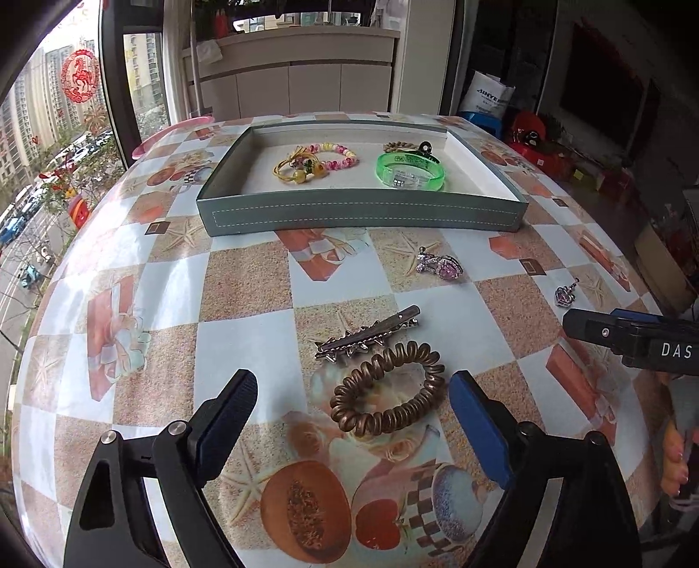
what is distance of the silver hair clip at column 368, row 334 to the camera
roughly 14.5 cm
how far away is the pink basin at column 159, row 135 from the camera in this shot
roughly 83.6 cm
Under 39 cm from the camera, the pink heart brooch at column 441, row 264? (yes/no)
yes
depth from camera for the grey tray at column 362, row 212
roughly 20.0 cm
